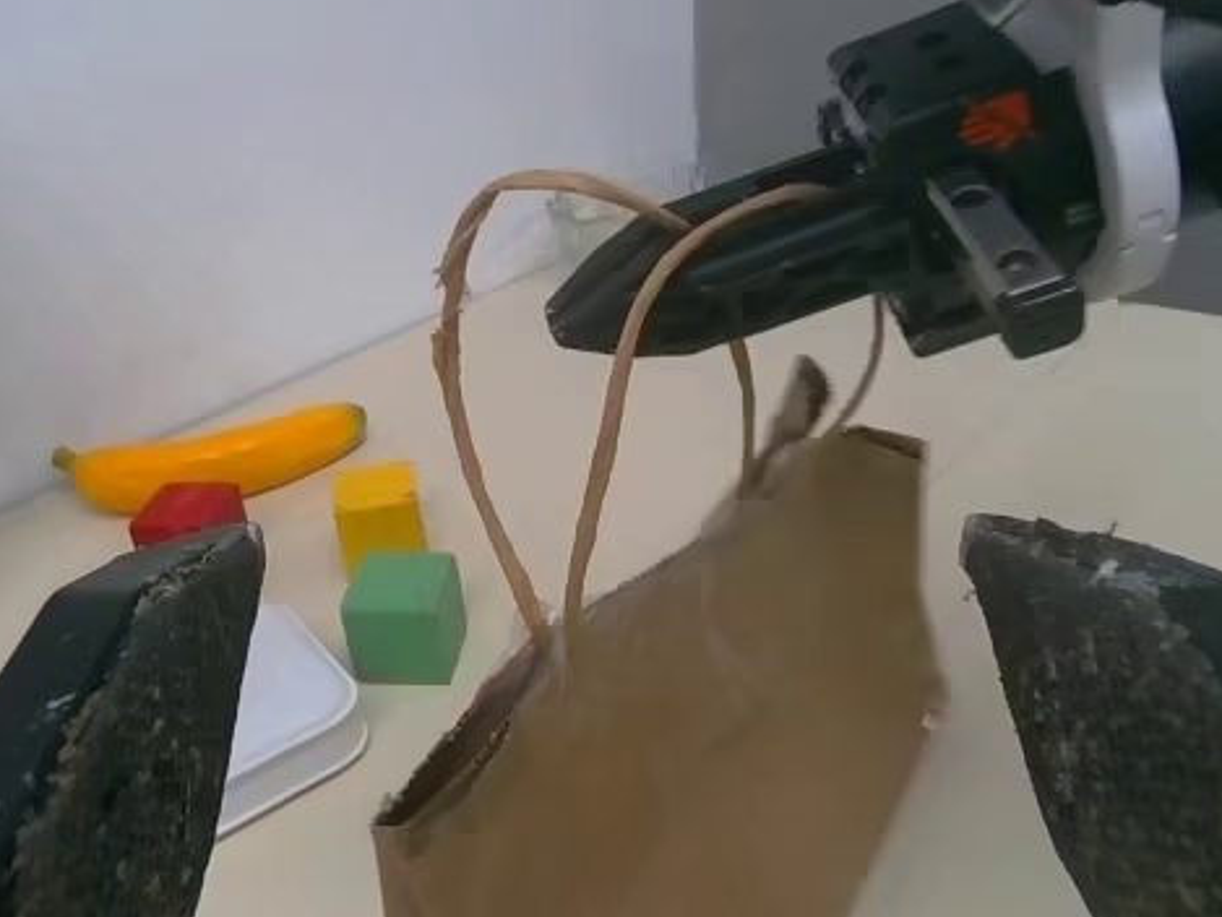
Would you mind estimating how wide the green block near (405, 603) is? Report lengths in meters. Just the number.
0.053

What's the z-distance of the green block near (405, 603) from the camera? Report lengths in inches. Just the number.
16.4

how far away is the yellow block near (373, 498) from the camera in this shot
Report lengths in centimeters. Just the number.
49.1

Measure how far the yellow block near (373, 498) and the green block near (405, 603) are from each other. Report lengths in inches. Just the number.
3.4

